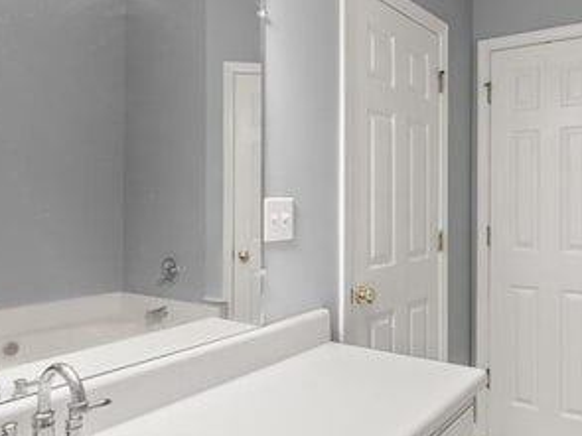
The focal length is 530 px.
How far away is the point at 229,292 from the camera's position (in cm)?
141

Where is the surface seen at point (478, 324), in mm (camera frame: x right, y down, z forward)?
(975, 546, 2630)

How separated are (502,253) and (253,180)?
63.6 inches

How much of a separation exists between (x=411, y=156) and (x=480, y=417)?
145 centimetres

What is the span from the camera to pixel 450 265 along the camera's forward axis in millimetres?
2482

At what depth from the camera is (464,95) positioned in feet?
8.43

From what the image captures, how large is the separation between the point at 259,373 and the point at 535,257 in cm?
165

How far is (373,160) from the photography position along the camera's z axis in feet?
6.35

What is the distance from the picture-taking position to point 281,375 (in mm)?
1368

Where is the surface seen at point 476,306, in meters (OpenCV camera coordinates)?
(0.97, 0.46, 2.64)

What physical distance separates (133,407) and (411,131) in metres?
1.50

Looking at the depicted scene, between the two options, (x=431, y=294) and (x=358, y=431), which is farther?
(x=431, y=294)

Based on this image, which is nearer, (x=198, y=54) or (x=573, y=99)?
(x=198, y=54)

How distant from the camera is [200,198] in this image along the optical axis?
1.35m

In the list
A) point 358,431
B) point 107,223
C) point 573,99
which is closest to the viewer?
point 358,431

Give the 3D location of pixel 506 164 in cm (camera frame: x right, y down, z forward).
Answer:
(108, -27, 250)

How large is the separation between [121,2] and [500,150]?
1942 mm

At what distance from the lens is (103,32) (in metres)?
1.16

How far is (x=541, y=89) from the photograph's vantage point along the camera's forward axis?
94.0 inches

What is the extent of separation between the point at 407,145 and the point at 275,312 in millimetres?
966

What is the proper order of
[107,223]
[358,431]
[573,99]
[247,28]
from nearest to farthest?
[358,431]
[107,223]
[247,28]
[573,99]

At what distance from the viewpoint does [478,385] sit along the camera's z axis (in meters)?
1.25

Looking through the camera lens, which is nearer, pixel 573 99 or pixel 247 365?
pixel 247 365
